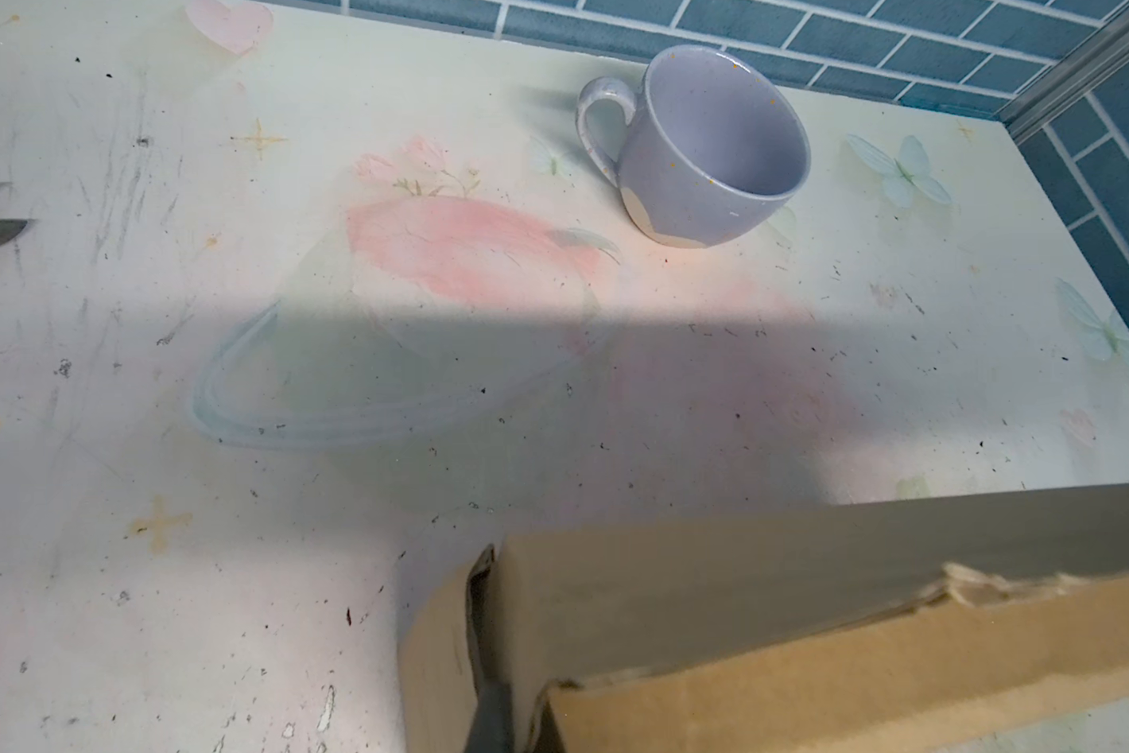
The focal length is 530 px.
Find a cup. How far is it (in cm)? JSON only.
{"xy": [696, 189], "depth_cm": 31.7}
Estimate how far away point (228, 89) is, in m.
0.33
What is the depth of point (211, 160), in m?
0.31
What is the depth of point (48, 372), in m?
0.25
